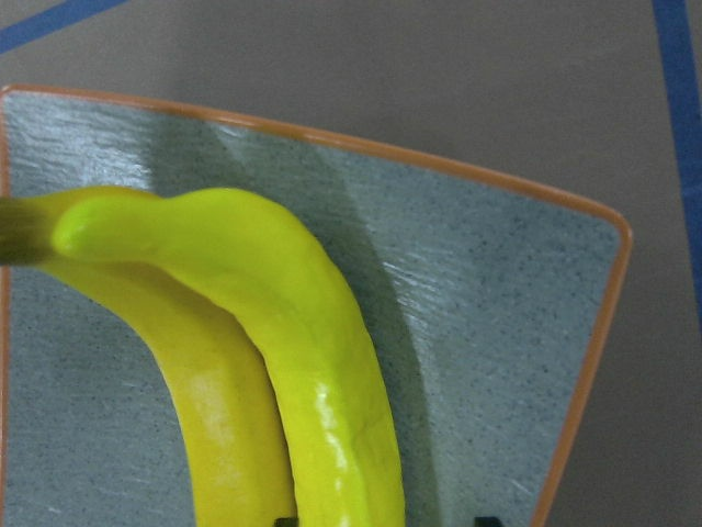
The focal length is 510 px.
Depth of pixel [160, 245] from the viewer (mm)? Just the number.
134

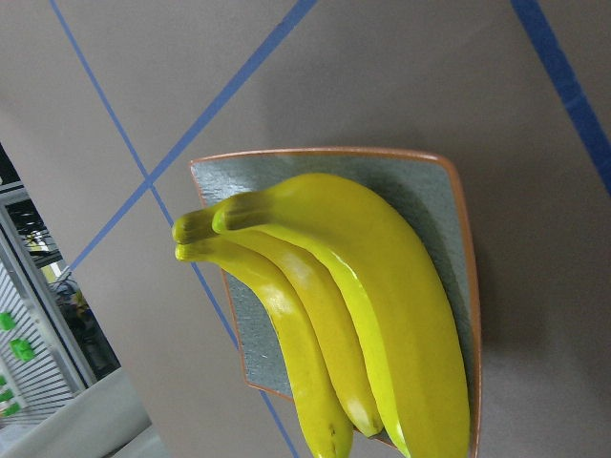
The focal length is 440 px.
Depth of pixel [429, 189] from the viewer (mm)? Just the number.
220

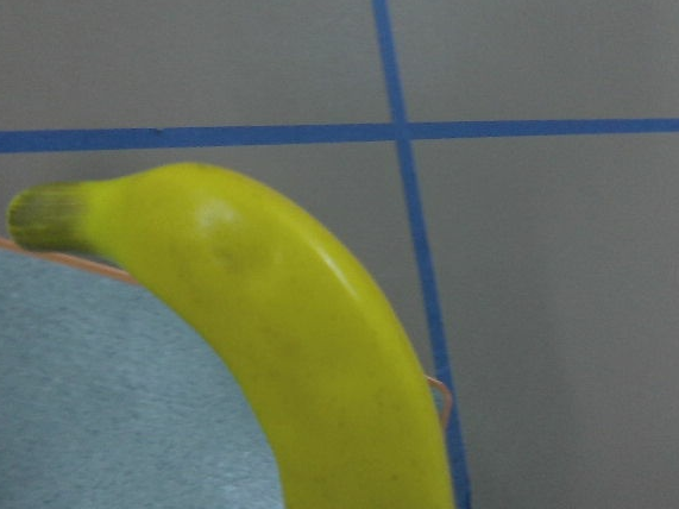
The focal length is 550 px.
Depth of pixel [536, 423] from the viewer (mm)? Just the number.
332

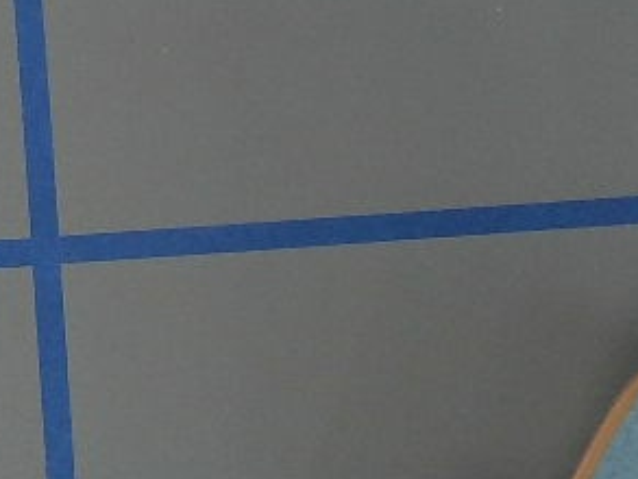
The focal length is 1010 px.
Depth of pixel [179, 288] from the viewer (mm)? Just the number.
360

